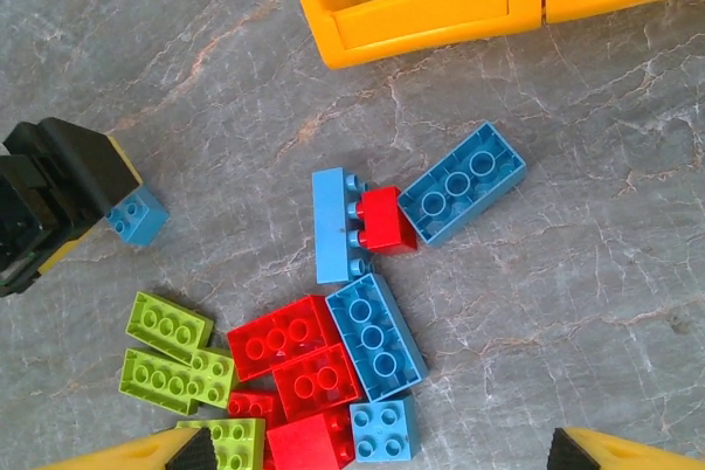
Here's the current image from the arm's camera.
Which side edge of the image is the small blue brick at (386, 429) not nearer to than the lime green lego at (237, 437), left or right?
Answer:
left
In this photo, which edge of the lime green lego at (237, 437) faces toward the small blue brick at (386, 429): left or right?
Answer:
right
